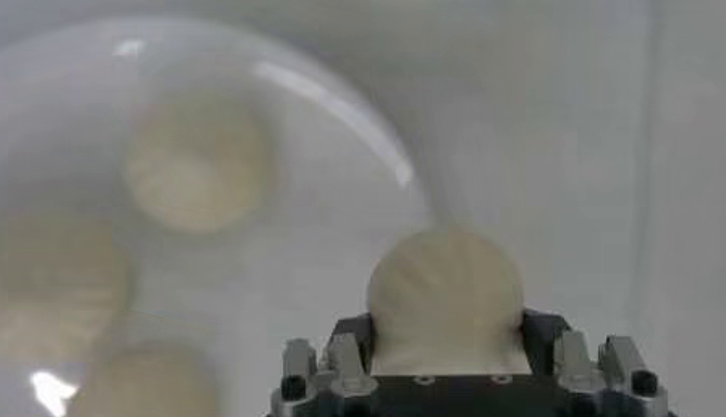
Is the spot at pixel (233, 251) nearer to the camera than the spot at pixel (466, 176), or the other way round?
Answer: The spot at pixel (233, 251)
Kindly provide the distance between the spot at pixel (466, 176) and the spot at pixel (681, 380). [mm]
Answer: 221 mm
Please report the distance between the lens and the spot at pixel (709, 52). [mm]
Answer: 362 mm
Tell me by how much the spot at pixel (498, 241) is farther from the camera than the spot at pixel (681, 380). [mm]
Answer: 100 mm
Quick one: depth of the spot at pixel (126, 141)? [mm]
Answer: 359 mm
